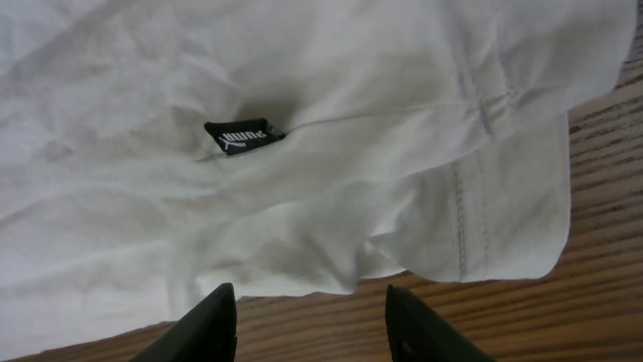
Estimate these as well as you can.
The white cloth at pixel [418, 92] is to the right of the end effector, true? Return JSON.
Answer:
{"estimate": true}
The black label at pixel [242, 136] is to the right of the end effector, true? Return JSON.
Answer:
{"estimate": false}
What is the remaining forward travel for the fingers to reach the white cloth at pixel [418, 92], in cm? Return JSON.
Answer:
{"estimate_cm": 2.2}
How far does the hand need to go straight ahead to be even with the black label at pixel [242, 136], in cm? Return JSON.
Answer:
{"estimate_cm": 2.3}
